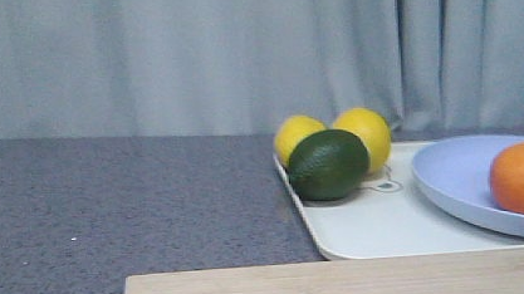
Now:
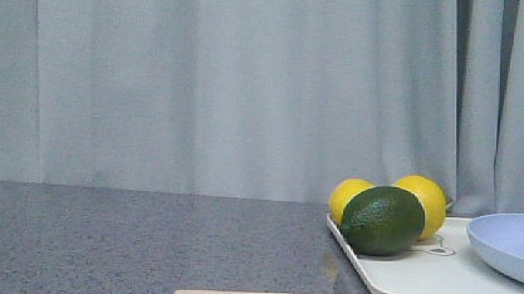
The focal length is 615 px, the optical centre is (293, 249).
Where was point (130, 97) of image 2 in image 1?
[56, 39]
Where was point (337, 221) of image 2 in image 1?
[284, 166]
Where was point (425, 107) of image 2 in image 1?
[368, 25]
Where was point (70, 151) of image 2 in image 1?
[1, 101]
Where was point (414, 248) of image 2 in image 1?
[362, 185]
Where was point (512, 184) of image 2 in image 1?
[459, 96]
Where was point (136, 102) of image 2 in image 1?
[63, 43]
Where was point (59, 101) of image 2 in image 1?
out of view
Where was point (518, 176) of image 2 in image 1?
[465, 88]
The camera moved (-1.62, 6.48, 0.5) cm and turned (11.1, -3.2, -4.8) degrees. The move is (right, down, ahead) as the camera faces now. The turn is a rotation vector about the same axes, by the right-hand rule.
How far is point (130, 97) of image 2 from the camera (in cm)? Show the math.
Match in image 1: (56, 39)
Lens distortion: small
With the camera's turn undone = (56, 39) rotated by (-11.1, 3.2, 4.8) degrees = (117, 152)
Disparity in y = 152 − 97 = 55 px
Pixels from centre = 152 − 249 = -97 px
Depth = (focal length × move down − pixels from centre × move ahead) / disparity = (615 × 6.48 − (-97) × 0.5) / 55 = (3985.2 − (-48.5)) / 55 = 4033.7 / 55 = 73.3 cm
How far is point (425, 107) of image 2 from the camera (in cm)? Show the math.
Match in image 1: (368, 25)
Lens distortion: small
With the camera's turn undone = (368, 25) rotated by (-11.1, 3.2, 4.8) degrees = (412, 159)
Disparity in y = 159 − 107 = 52 px
Pixels from centre = 159 − 249 = -90 px
Depth = (focal length × move down − pixels from centre × move ahead) / disparity = (615 × 6.48 − (-90) × 0.5) / 52 = (3985.2 − (-45)) / 52 = 4030.2 / 52 = 77.5 cm
